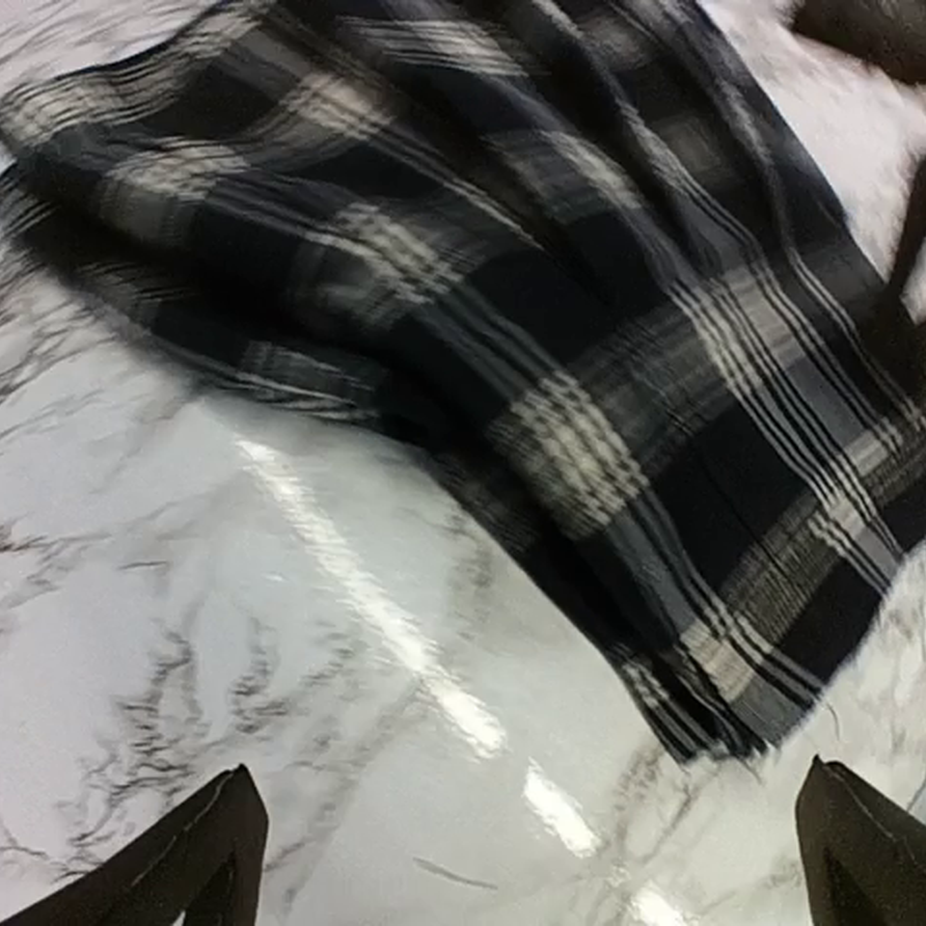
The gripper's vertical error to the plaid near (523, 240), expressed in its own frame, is 7 centimetres up.
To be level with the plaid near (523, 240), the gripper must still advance 16 centimetres.
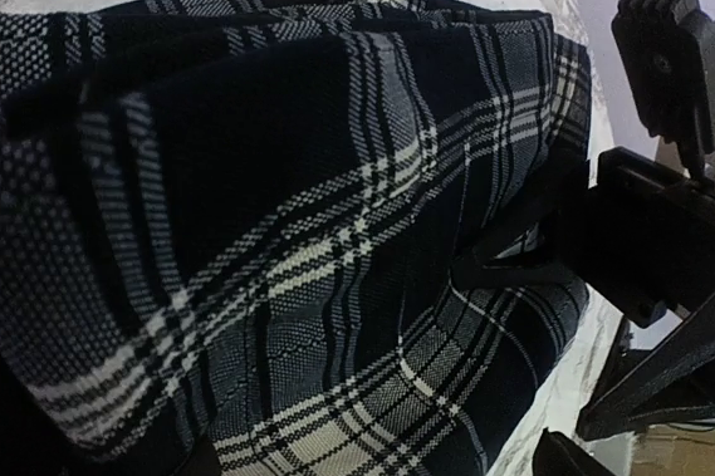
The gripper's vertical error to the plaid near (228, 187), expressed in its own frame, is 7 centimetres up.
